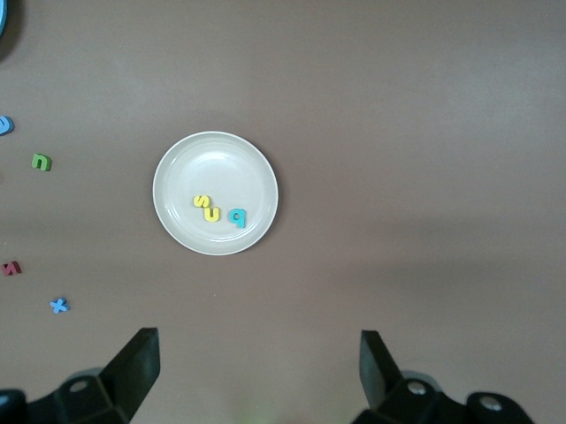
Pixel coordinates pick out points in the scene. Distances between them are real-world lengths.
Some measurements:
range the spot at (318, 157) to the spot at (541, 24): 38 cm
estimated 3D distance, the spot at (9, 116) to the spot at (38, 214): 16 cm
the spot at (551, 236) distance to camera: 57 cm
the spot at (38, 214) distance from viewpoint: 58 cm
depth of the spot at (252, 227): 56 cm
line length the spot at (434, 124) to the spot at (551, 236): 28 cm
